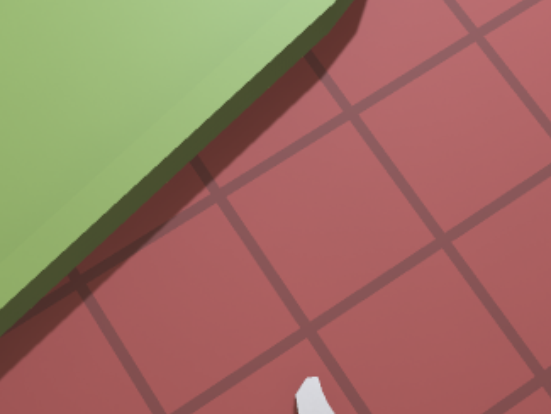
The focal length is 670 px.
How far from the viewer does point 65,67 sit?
155 millimetres

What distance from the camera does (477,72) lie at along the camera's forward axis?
160mm

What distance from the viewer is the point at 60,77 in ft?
0.505

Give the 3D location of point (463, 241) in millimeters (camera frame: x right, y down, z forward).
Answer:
(41, 8, 148)

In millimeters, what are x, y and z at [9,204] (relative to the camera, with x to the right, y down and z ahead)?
(-57, 0, 145)

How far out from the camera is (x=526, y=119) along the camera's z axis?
156 mm

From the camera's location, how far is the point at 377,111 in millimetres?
156

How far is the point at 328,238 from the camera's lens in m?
0.147

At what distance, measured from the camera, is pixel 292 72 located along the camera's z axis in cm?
15.9

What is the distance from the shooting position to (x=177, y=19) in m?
0.159

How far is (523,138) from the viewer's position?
15.5 centimetres
